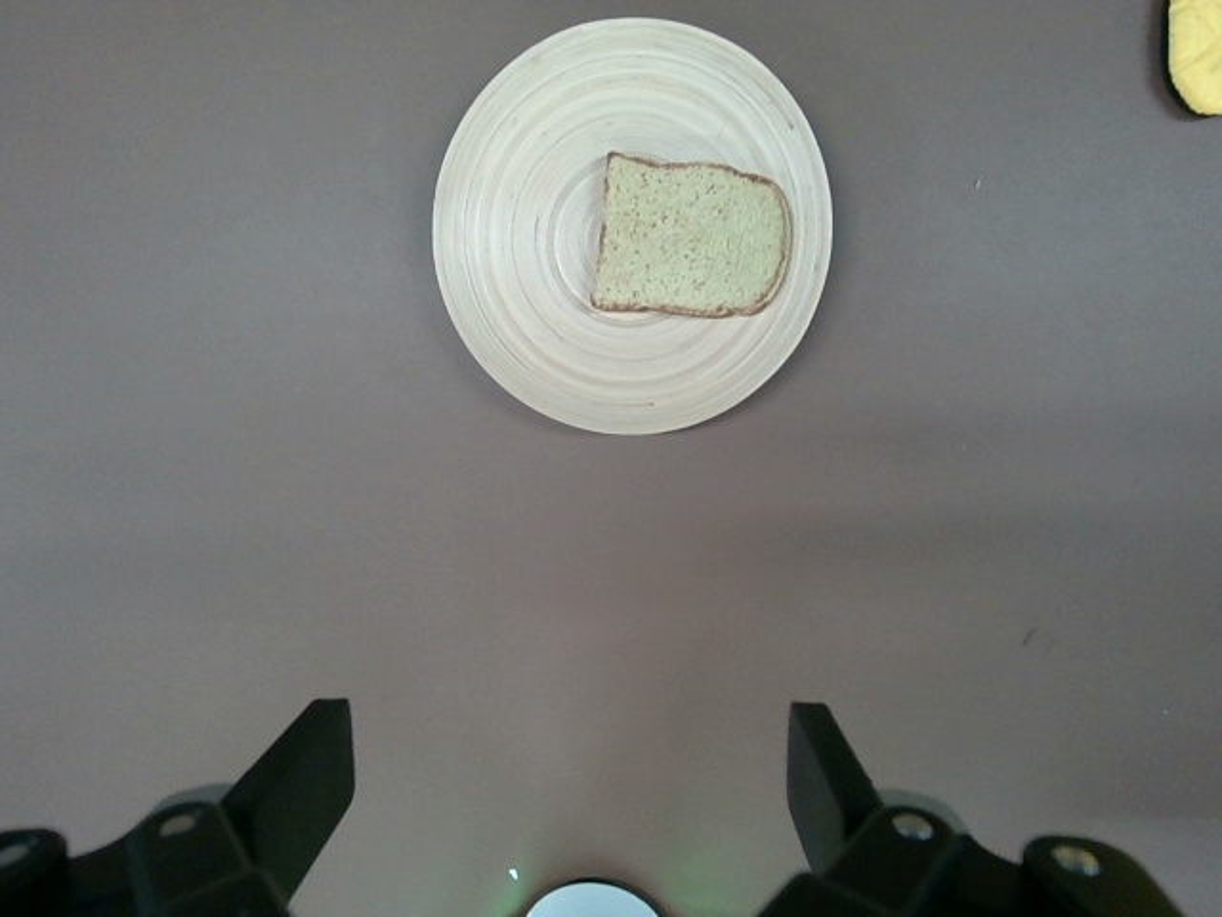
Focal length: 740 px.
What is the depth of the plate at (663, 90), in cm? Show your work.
Actual span ≈ 30.1 cm
Opposite edges: (434, 226), (831, 226)
Span in the image = 831 − 434 = 397 px
Depth = focal length × actual span ÷ span in the image = 740 × 30.1 ÷ 397 = 56.1 cm
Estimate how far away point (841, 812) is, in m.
0.115
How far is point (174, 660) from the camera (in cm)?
68.1
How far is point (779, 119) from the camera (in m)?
0.538
